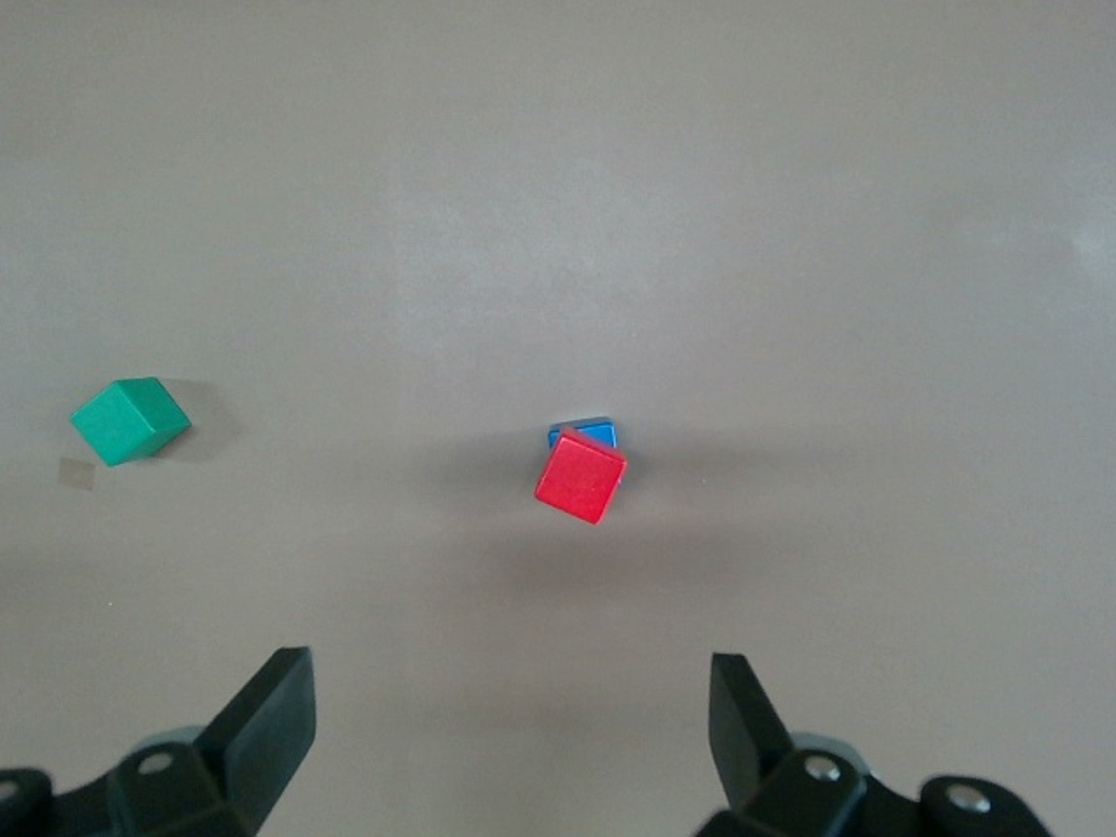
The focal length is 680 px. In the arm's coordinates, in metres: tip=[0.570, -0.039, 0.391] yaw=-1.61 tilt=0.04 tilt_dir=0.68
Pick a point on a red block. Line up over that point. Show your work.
Red block: pixel (583, 471)
Where the gripper would land: (552, 471)
Offset right in the picture ≈ 0.020 m
Offset up in the picture ≈ 0.000 m
Picture right, in the arm's axes = (cos(yaw), sin(yaw)) = (cos(-1.61), sin(-1.61)) = (-0.039, -0.999)
Picture up, in the arm's axes = (-sin(yaw), cos(yaw)) = (0.999, -0.039)
Move = offset right × picture right + offset up × picture up = 0.020 × (-0.039, -0.999) + 0.000 × (0.999, -0.039) = (-0.001, -0.020) m
Target = tip + move = (0.570, -0.039) + (-0.001, -0.020) = (0.569, -0.059) m
Distance to move = √((-0.001)² + (-0.020)²) = 0.02002 m
Lined up before the move (within 0.02 m)? 0.02002 ≥ 0.02, so no
